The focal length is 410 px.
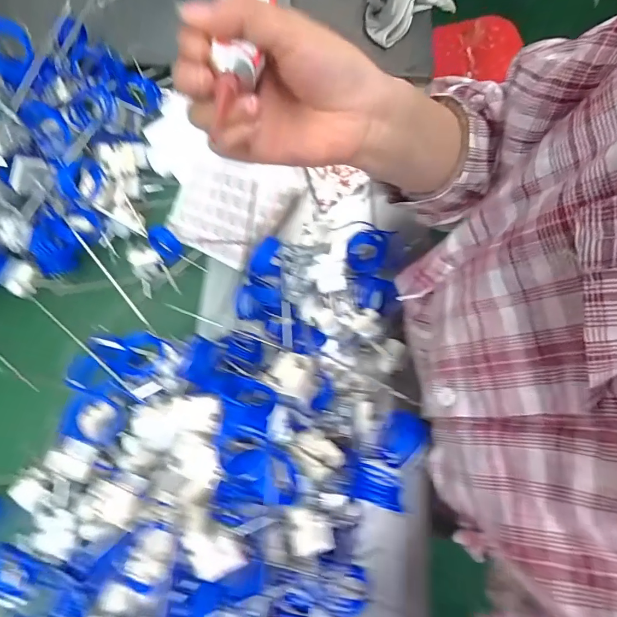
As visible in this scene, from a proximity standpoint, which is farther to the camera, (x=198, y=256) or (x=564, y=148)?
(x=198, y=256)

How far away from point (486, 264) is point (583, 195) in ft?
0.202

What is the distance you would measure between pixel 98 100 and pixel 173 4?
199mm

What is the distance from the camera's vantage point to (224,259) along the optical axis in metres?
0.481

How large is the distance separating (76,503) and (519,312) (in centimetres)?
42.8

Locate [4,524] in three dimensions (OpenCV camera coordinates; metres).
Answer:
(-0.320, 0.224, 0.431)

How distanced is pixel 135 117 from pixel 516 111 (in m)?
0.428

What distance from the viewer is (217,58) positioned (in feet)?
0.588

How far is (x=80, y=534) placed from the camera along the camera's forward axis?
367mm

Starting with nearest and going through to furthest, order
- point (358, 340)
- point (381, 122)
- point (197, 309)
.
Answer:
point (381, 122)
point (358, 340)
point (197, 309)

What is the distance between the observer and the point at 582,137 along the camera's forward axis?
210 millimetres

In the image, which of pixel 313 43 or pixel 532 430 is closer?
pixel 313 43

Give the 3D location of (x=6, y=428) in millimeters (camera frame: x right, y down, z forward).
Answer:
(-385, 150, 514)

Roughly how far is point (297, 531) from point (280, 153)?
0.306 metres

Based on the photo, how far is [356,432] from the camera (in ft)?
1.214

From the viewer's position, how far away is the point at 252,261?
44.2 centimetres

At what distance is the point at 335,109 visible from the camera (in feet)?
0.684

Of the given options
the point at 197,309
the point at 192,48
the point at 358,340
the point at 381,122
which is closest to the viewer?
the point at 192,48

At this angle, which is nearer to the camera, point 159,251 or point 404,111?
point 404,111

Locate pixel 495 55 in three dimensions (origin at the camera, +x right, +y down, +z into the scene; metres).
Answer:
(0.397, -0.541, 0.841)

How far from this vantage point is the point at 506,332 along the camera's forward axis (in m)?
0.247

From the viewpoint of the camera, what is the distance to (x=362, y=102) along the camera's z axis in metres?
0.207

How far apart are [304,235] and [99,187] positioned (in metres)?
0.246
